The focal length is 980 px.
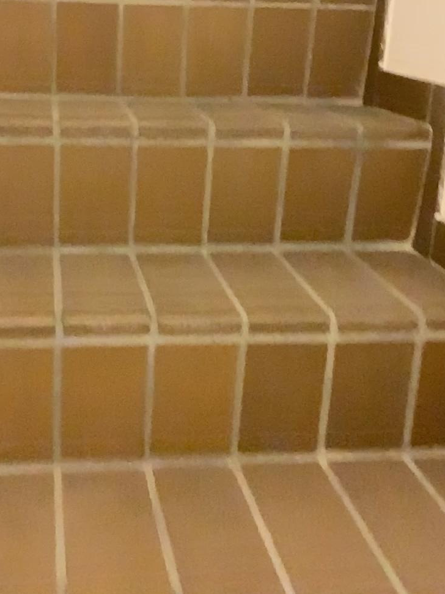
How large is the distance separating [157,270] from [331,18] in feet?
1.83

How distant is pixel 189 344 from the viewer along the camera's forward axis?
1.12 meters

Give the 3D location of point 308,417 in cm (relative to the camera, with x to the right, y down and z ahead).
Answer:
(10, 14, 119)

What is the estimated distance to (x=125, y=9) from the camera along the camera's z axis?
1.51m

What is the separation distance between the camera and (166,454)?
1.14 m

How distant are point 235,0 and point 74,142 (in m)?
0.43

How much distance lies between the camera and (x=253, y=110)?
1.43m

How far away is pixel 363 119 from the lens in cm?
142

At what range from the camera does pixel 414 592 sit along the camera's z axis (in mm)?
990

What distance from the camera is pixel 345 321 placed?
3.83 ft

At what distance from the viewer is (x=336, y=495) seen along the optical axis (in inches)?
43.8

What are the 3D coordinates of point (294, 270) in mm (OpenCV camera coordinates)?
(99, -36, 1344)

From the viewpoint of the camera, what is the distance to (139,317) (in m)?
1.15

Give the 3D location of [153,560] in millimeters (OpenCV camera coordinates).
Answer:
(-70, 260, 1000)
